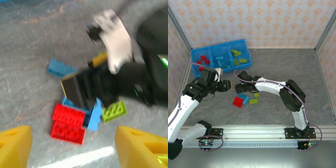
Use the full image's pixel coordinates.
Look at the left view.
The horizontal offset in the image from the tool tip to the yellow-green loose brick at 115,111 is 9.6 cm right.
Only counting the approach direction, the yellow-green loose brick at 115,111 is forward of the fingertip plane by 20.8 cm.
